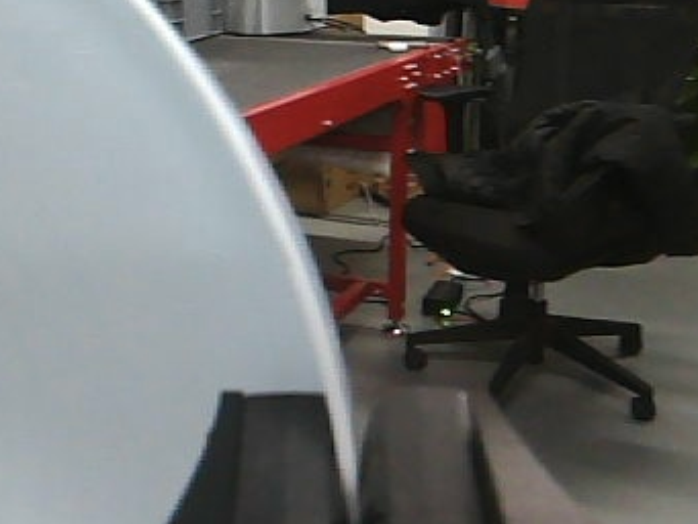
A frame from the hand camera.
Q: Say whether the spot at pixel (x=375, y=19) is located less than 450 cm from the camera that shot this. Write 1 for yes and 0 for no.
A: 1
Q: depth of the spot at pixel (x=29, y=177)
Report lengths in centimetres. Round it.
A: 14 cm
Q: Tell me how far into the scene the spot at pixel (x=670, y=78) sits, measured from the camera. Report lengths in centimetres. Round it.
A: 234 cm
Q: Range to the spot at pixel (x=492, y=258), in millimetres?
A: 2186 mm
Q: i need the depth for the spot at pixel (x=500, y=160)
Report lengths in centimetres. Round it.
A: 242 cm
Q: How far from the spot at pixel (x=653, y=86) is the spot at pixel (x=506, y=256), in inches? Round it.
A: 23 in
